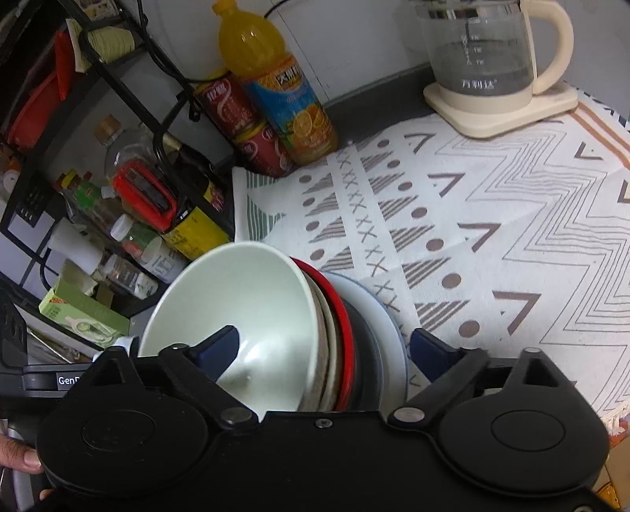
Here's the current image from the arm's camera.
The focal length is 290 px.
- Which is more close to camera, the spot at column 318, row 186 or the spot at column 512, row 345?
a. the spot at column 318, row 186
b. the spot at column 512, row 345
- b
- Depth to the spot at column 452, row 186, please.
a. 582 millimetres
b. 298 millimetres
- b
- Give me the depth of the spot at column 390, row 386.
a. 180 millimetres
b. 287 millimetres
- a
